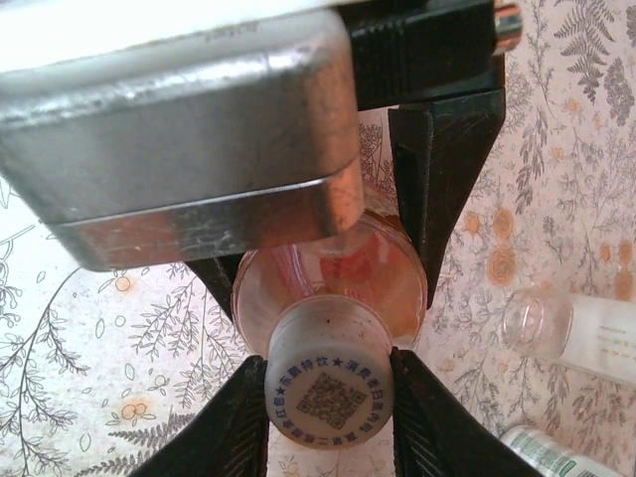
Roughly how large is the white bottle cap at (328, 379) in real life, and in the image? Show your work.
Actual size ≈ 3.6 cm
Opposite edges: (328, 295), (328, 448)
Apparent size = 448 - 295 = 153 px
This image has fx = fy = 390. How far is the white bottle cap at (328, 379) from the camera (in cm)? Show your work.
Distance = focal length * actual size / apparent size = 390 * 3.6 / 153 = 9.2 cm
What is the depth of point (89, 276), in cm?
22.3
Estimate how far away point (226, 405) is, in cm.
7.3
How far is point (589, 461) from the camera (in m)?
0.31
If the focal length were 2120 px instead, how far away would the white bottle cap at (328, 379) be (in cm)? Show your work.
Distance = focal length * actual size / apparent size = 2120 * 3.6 / 153 = 49.9 cm
